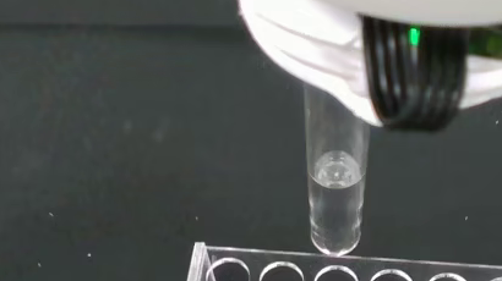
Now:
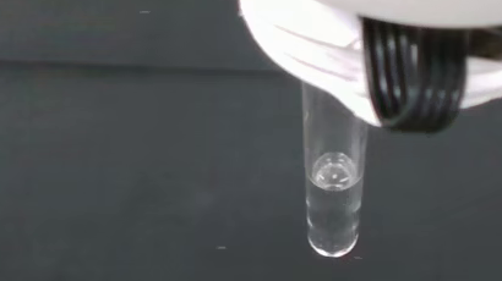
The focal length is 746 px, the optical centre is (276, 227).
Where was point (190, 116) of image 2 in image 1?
[26, 78]
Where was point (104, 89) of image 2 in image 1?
out of view
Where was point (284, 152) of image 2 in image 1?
[125, 113]
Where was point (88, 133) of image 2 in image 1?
out of view
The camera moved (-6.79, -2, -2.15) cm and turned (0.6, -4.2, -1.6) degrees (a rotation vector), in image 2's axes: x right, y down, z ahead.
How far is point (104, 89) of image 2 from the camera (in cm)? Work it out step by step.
In image 1: out of view, so can't triangulate
Estimated depth ~ 58.6 cm
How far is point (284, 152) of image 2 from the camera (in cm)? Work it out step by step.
In image 1: (125, 113)
Lens distortion: small
Corrected for the turn = (125, 113) rotated by (-0.6, 4.2, 1.6) degrees = (184, 119)
Shift in x = 184 - 284 = -100 px
Pixels from centre = 184 - 276 = -92 px
Depth = (focal length * move right - pixels from centre * move ahead) / shift = (746 * (-6.79) - (-92) * (-2.15)) / (-100) = (-5065.34 - 197.8) / (-100) = -5263.14 / (-100) = 52.6 cm
